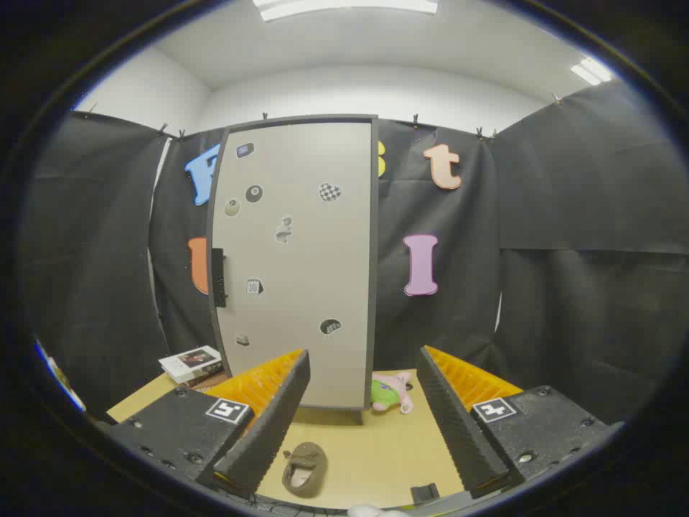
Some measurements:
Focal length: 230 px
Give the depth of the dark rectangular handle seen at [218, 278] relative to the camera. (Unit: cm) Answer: The dark rectangular handle seen at [218, 278] has a depth from the camera of 49.6 centimetres.
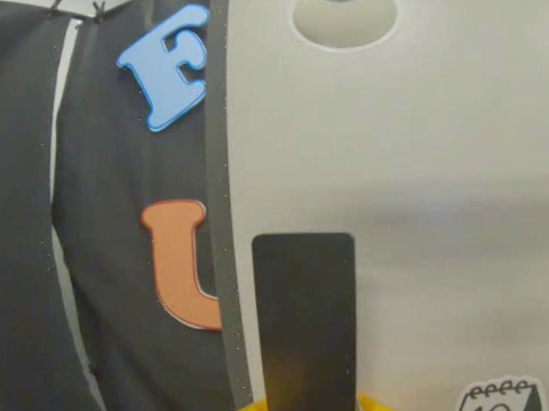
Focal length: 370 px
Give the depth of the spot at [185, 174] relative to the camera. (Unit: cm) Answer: The spot at [185, 174] has a depth from the camera of 91.8 centimetres.
